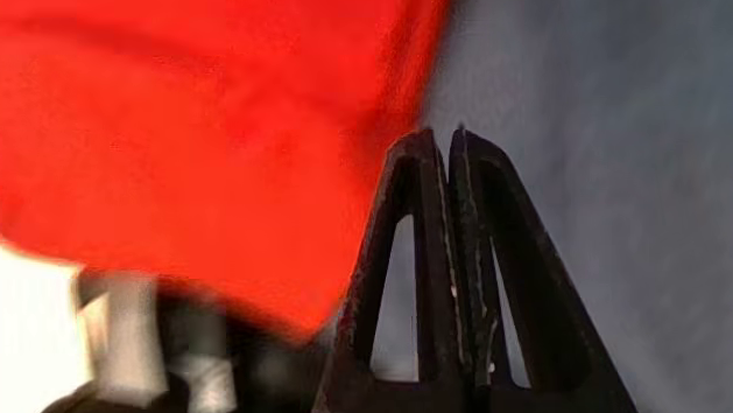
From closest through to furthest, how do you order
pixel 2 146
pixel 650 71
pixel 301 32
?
pixel 650 71 → pixel 301 32 → pixel 2 146

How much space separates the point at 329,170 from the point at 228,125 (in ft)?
0.090

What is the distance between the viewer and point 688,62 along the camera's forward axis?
124 millimetres

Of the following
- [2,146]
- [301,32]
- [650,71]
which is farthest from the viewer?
[2,146]

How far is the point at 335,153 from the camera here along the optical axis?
0.541ft

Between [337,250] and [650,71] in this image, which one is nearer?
[650,71]

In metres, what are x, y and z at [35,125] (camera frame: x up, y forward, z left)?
(0.023, 0.209, 0.092)

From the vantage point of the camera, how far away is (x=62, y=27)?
0.626ft

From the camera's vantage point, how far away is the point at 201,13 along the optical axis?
0.168 meters

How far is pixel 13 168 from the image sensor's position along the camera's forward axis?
222mm

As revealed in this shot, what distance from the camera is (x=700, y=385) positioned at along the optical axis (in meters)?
0.154

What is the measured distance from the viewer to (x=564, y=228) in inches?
5.88

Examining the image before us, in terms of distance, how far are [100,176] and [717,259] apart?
15.6 centimetres

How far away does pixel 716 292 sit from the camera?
0.464 feet

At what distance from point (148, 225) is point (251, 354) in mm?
531

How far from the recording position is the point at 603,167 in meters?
0.139

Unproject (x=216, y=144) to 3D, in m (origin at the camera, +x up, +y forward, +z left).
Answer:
(0.015, 0.181, 0.036)

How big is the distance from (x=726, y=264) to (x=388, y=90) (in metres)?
0.073

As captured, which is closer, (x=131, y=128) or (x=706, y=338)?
(x=706, y=338)

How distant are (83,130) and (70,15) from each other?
0.031 m

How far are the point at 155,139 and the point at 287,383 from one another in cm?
55.6

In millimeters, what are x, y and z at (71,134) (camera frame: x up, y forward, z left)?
(20, 205, 80)
